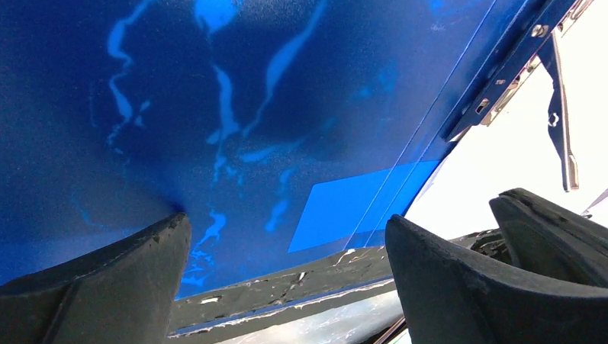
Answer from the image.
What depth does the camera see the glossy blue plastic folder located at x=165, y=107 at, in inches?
4.0 in

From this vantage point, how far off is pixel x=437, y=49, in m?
0.133 m

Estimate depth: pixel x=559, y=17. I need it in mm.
140 mm

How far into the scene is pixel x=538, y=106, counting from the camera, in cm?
20.1 cm

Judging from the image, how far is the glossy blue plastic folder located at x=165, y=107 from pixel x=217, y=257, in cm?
11.0 cm

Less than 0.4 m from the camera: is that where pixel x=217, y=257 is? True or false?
true

